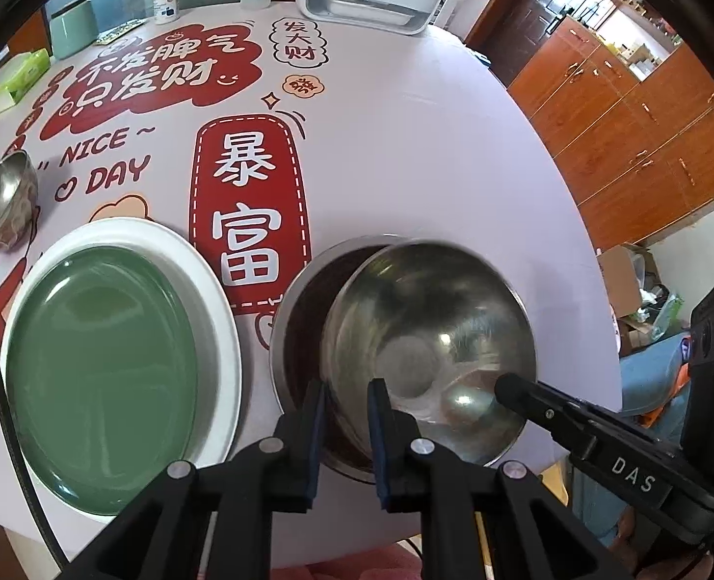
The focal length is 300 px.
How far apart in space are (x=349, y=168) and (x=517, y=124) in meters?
0.364

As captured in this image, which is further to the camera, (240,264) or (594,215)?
(594,215)

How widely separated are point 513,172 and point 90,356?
0.491 m

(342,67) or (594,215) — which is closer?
(342,67)

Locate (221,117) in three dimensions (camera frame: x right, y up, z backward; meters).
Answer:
(-0.136, 0.182, -0.252)

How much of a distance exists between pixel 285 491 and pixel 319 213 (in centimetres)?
21.2

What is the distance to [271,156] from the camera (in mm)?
249

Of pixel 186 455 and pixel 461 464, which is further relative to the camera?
pixel 186 455

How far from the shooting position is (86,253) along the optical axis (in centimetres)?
14.5

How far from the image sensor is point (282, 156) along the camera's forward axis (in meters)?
0.252

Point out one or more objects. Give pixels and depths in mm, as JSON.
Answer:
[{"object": "green plate", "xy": [98, 373], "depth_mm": 146}, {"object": "white plate", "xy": [212, 294], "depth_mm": 178}, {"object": "worktop", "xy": [442, 151], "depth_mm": 315}]

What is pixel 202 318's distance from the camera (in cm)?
17.2

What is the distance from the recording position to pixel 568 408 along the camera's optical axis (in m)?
0.103

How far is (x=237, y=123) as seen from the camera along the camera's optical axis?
0.831 feet

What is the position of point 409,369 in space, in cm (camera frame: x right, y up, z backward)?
(3.1, -4.6, -17.0)

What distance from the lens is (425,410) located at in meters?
0.160

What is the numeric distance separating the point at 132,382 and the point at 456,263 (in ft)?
0.721

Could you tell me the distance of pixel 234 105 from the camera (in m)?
0.261
